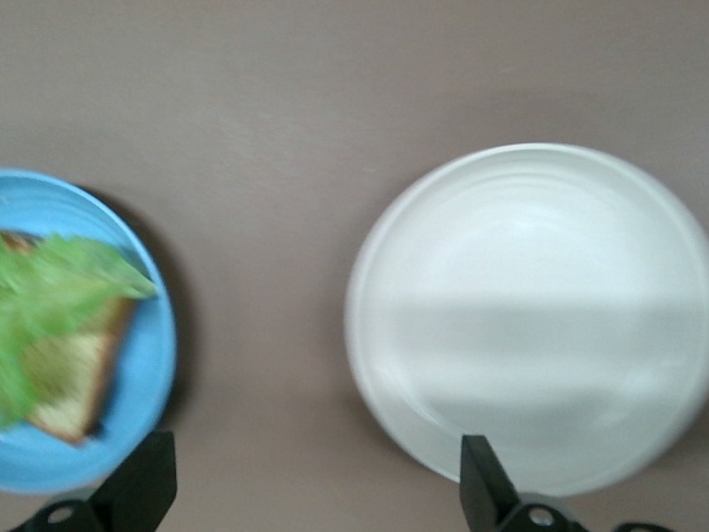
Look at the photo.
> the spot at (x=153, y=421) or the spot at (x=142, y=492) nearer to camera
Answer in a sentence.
Depth-wise, of the spot at (x=153, y=421) and the spot at (x=142, y=492), the nearer is the spot at (x=142, y=492).
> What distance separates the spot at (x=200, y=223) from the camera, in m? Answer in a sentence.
The spot at (x=200, y=223) is at a depth of 0.301 m.
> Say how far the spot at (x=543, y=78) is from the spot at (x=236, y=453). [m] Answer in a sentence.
The straight-line distance between the spot at (x=543, y=78) and the spot at (x=236, y=453) is 0.293 m.
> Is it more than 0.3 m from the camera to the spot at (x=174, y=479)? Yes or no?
No
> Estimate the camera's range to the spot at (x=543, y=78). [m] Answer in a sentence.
The depth of the spot at (x=543, y=78) is 0.277 m.
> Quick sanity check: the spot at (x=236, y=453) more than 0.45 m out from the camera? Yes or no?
No
